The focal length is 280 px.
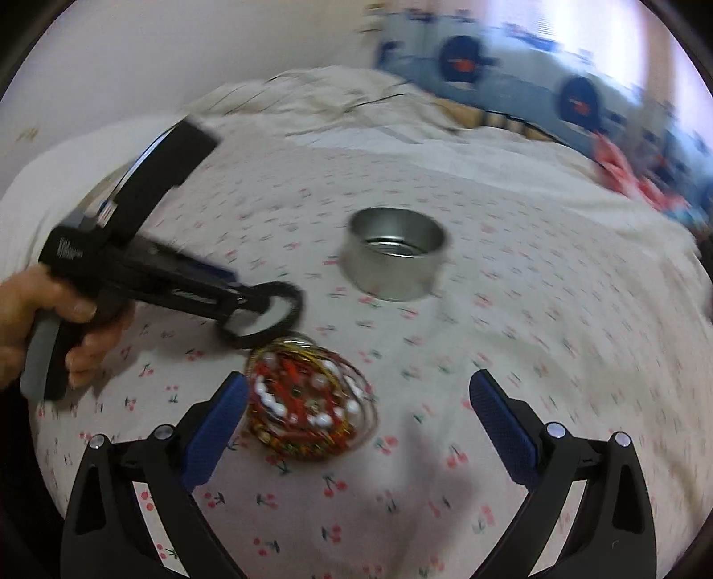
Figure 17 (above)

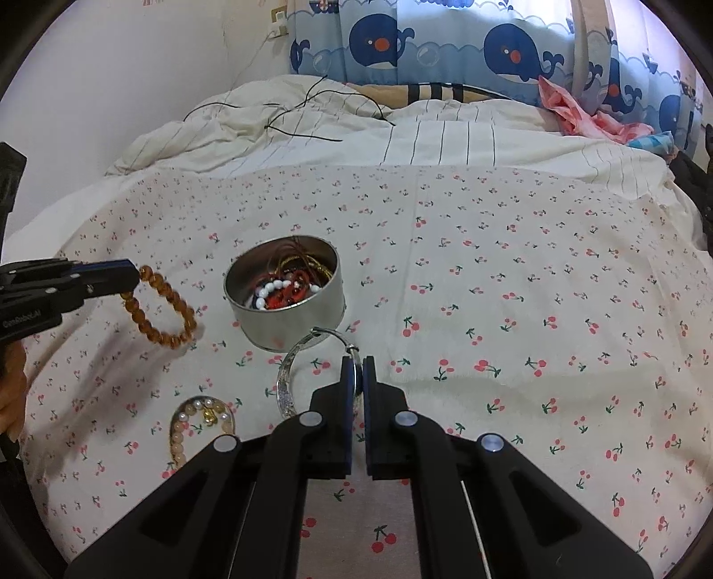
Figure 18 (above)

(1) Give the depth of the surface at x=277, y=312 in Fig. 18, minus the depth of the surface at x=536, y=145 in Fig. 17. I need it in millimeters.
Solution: -450
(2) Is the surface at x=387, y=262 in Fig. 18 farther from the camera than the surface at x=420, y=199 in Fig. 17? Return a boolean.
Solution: False
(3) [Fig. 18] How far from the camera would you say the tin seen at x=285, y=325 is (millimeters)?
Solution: 192
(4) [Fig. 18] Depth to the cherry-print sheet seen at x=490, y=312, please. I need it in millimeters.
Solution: 197
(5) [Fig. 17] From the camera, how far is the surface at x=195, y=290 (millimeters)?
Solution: 131
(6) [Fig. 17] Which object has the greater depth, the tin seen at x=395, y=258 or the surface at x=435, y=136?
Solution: surface at x=435, y=136
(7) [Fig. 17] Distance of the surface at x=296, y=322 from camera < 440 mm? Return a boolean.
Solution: True
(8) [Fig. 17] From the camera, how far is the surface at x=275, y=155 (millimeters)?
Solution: 523
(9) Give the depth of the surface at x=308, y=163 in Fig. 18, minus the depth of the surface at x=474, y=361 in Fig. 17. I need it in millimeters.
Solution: 298
